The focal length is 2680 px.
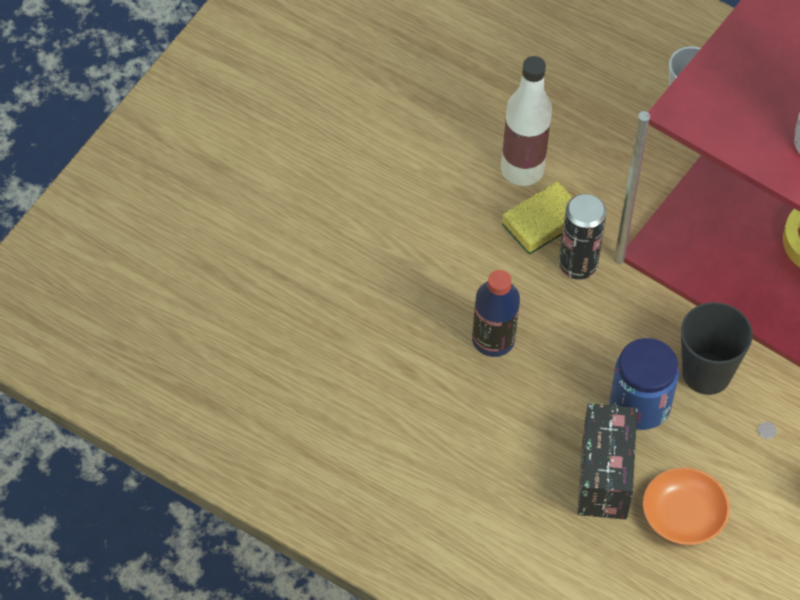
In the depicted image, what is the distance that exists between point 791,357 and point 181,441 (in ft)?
2.63

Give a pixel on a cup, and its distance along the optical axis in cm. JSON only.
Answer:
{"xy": [713, 346], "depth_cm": 349.9}

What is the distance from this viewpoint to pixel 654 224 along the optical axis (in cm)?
360.9

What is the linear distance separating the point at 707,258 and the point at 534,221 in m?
0.24

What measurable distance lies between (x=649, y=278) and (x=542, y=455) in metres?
0.31

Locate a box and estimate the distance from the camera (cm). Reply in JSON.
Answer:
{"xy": [607, 461], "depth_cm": 333.8}

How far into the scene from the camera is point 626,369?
3374 mm

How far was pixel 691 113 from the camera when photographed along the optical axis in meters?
3.32

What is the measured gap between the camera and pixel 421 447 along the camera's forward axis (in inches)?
134.99

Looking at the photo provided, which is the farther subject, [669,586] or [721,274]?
[721,274]

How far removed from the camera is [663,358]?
133.23 inches

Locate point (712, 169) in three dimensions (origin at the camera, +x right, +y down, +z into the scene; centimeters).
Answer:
(42.7, -17.8, 366.0)

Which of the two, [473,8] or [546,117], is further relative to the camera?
[473,8]

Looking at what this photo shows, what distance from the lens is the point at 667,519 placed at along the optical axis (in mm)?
3378

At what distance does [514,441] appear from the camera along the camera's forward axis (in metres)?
3.44

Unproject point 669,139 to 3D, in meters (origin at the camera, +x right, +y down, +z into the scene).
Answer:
(0.373, -0.222, 3.700)

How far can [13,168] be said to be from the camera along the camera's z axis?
15.656 feet

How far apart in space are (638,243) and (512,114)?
0.810ft

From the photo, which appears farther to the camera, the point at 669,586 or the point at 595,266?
the point at 595,266
